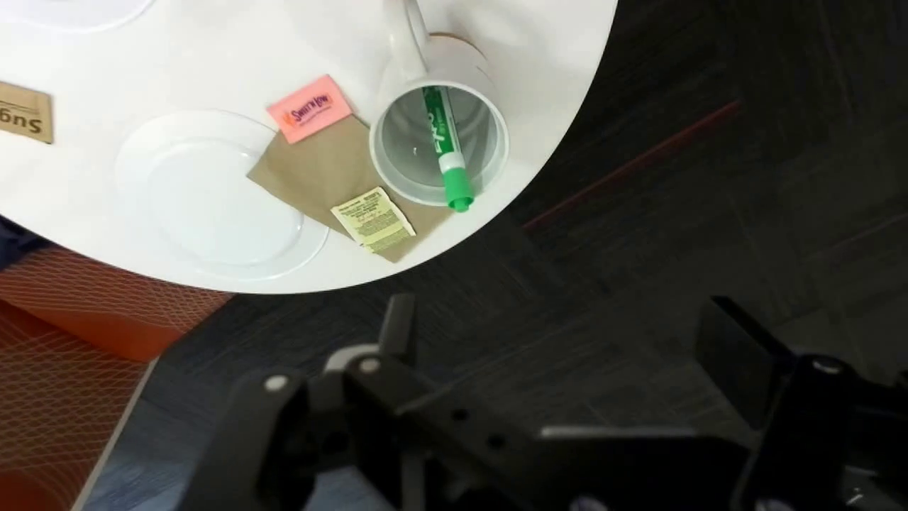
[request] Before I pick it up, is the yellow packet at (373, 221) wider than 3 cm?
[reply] yes
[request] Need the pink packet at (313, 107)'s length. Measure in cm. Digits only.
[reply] 6.0
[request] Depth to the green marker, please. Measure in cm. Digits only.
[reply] 34.1
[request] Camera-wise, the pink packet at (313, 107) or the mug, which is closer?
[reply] mug
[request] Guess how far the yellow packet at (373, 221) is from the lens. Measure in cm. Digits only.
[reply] 49.5
